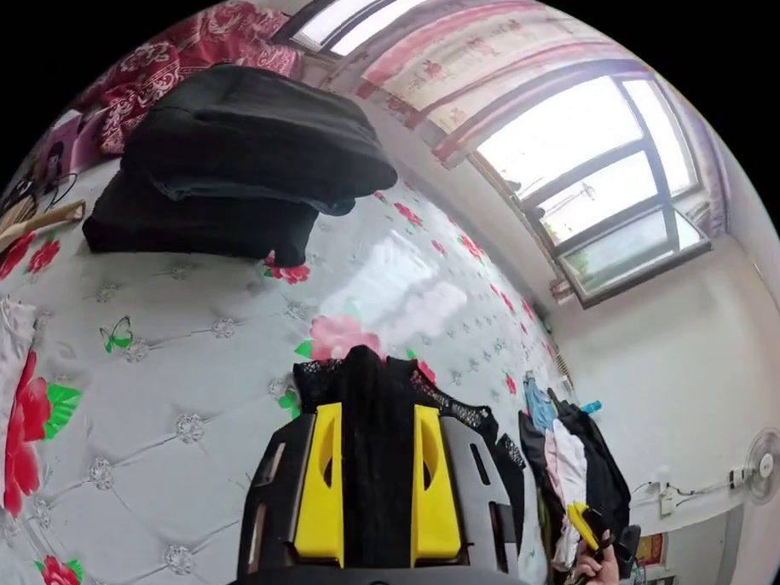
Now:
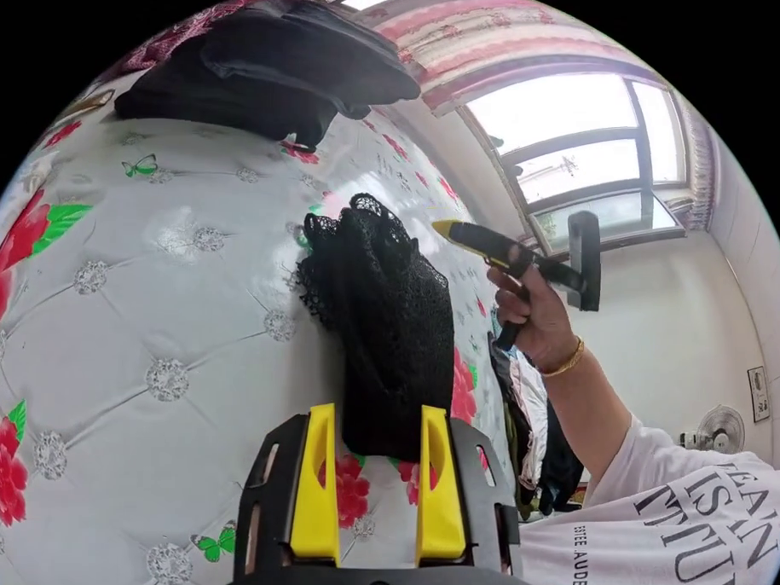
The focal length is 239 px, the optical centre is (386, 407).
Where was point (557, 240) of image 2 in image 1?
[591, 278]
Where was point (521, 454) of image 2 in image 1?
[554, 539]
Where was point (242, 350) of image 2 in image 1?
[236, 534]
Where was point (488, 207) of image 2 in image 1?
[516, 257]
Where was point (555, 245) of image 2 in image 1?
[589, 286]
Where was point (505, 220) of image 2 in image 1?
[534, 268]
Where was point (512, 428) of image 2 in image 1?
[545, 513]
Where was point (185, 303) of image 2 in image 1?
[183, 498]
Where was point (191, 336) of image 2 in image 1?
[193, 527]
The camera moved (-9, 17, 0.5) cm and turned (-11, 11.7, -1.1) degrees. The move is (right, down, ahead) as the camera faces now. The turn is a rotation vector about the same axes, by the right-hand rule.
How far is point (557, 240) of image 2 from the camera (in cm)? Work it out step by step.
Same point in image 1: (591, 278)
Lens distortion: too large to triangulate
Depth ~ 164.8 cm
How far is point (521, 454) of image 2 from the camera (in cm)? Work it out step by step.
Same point in image 1: (554, 539)
Lens distortion: too large to triangulate
Depth ~ 91.8 cm
